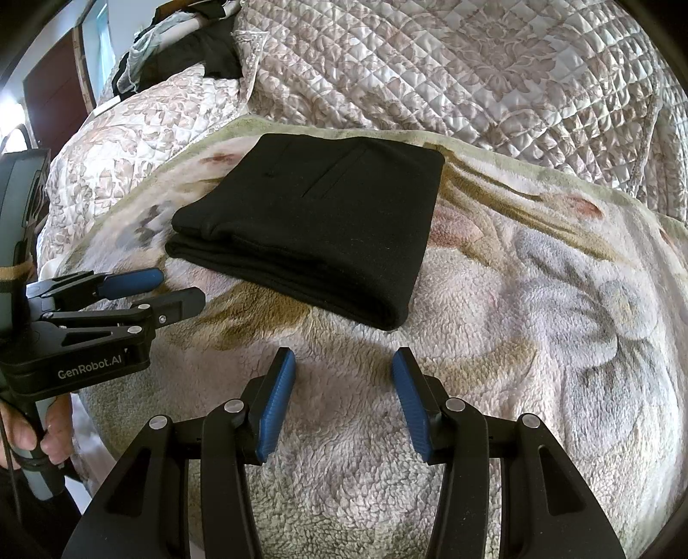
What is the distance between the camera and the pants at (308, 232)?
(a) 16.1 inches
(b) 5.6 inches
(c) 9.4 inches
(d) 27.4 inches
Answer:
b
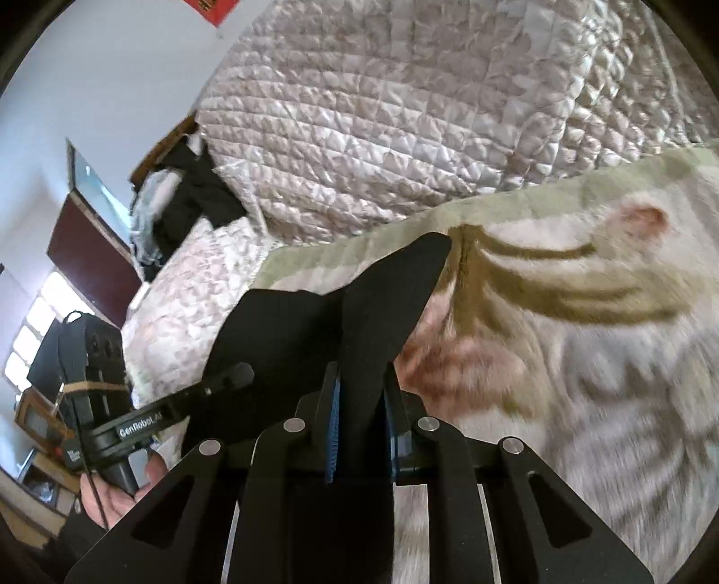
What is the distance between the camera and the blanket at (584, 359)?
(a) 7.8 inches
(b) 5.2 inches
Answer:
b
